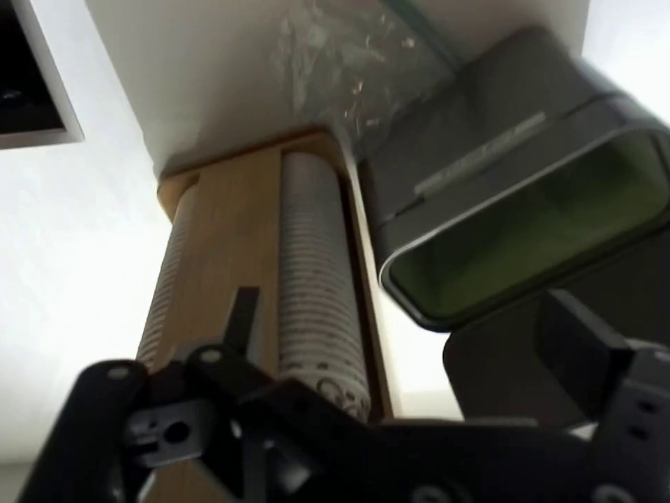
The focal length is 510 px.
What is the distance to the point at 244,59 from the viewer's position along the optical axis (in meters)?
0.511

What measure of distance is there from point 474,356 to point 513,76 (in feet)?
0.787

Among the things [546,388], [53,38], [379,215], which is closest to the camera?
[546,388]

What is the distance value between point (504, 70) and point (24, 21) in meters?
0.452

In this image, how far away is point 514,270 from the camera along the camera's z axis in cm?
44.6

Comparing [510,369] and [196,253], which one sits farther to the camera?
[196,253]

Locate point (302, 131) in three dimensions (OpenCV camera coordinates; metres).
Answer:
(-0.036, -0.132, 0.564)

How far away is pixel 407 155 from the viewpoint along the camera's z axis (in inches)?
18.77

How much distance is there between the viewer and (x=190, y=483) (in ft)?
0.963

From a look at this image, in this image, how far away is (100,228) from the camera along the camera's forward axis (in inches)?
24.96

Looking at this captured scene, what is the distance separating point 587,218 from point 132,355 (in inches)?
26.60

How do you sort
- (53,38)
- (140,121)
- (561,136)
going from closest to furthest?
(561,136), (53,38), (140,121)

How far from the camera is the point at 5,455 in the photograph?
0.981 meters

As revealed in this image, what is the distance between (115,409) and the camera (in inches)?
3.68

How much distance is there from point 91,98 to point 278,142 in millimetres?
202

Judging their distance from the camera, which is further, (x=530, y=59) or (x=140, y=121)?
(x=140, y=121)

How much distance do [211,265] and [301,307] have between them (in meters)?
0.102

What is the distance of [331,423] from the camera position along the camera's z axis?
0.286ft

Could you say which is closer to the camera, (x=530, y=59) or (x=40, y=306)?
(x=530, y=59)

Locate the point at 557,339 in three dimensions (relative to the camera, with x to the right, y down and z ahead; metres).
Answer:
(0.064, 0.025, 0.152)

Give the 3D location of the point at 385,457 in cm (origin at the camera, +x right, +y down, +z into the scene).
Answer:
(0.7, 3.1, 7.7)

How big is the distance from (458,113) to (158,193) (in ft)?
1.148

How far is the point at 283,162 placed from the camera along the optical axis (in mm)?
552
